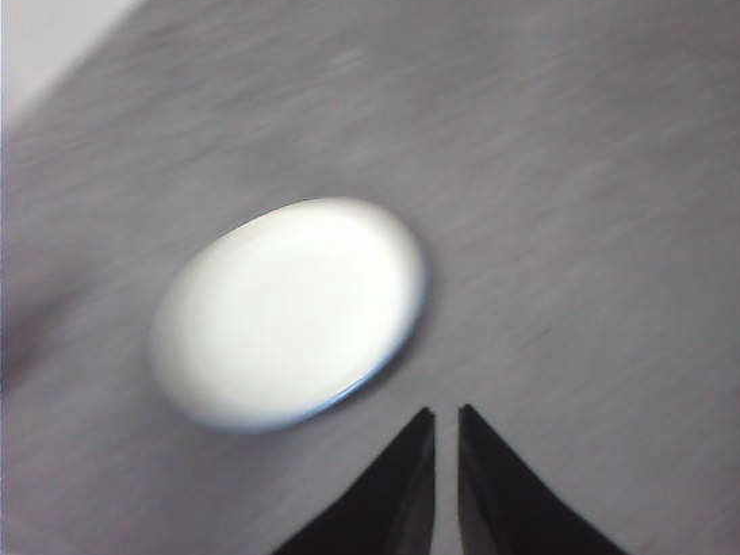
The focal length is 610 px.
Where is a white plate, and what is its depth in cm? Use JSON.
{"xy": [287, 310], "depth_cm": 53.1}
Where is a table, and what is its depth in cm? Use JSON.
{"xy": [650, 202], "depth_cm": 54.5}
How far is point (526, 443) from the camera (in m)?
0.44
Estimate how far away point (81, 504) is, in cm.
47.1
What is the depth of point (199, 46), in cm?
83.0
